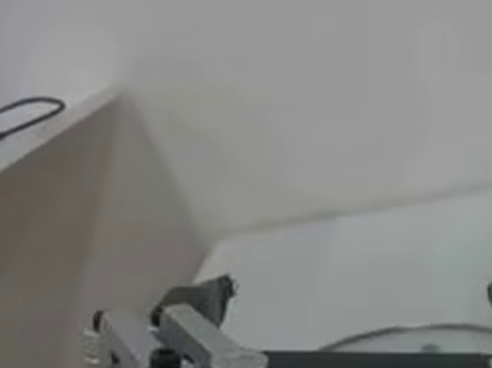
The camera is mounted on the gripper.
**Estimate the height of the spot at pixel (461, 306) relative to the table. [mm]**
0mm

